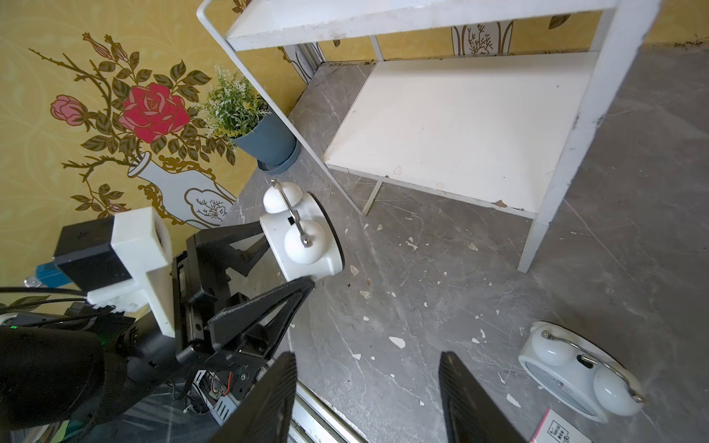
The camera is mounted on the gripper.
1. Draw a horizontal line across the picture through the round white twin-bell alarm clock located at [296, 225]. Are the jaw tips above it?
No.
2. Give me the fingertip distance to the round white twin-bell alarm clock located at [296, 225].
Roughly 13 cm.
